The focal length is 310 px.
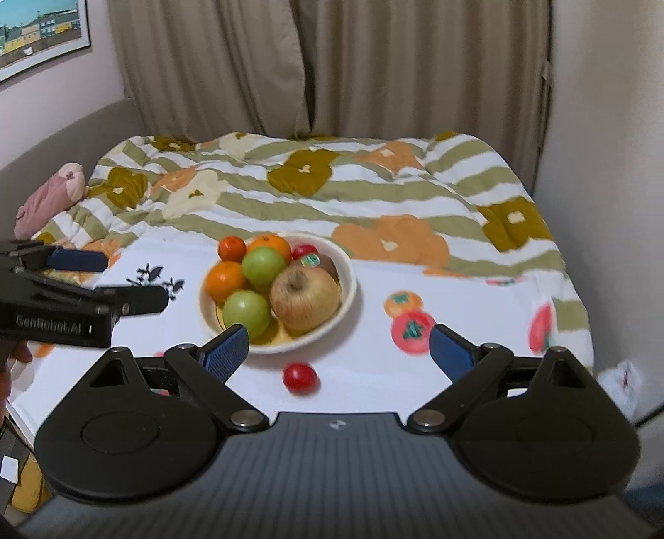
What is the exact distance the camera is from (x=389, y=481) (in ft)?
0.131

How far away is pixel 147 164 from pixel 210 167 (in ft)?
1.281

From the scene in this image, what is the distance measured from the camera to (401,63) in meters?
1.070

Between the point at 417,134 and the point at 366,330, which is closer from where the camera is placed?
the point at 366,330

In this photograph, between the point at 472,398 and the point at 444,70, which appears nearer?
the point at 472,398

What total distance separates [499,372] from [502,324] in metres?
0.300

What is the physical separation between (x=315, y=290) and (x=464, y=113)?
1210 mm

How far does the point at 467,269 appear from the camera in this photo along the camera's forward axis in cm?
64.1

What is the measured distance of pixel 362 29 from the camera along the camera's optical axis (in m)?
0.993

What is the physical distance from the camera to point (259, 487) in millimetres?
38

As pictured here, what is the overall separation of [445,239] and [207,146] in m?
1.273

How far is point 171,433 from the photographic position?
0.153 ft

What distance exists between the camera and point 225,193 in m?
0.954

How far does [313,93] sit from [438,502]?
136.3cm

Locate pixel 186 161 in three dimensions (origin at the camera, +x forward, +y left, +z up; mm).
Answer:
(1280, 701, 444)

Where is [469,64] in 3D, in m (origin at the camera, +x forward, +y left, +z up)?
(0.996, -0.542, 0.783)

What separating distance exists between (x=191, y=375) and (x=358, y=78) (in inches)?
52.26

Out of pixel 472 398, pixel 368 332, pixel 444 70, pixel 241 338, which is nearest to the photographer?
pixel 472 398

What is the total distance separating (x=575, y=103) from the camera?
73.2 centimetres

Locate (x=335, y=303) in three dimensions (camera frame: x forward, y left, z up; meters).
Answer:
(0.314, 0.001, -0.048)

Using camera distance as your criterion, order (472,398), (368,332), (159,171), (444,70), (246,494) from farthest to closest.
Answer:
(159,171) → (444,70) → (368,332) → (472,398) → (246,494)

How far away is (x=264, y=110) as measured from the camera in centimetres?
124.5

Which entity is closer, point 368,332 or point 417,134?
point 368,332
